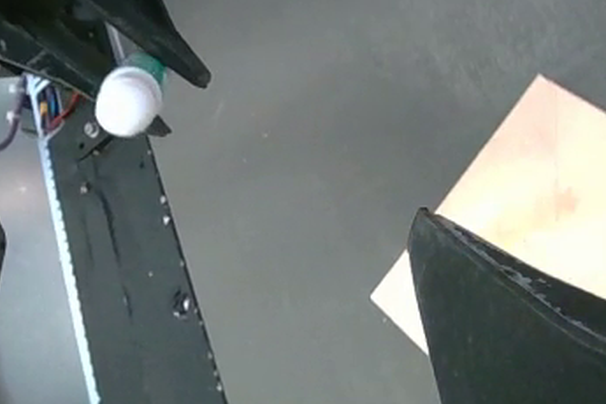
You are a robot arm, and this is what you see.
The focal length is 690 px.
Operator: How much space is there between your fingertips and the envelope near <568, 187> (millimetres)?
Robot: approximately 277 millimeters
Operator: What is the lateral distance, with direction, from the gripper tips to the small white cap near <130, 99> (millimetres)?
Robot: left: 24 millimeters
Operator: Compute the distance along the gripper's forward axis from the finger tips to the small white cap near <130, 99>. Answer in millimetres.
Robot: approximately 61 millimeters
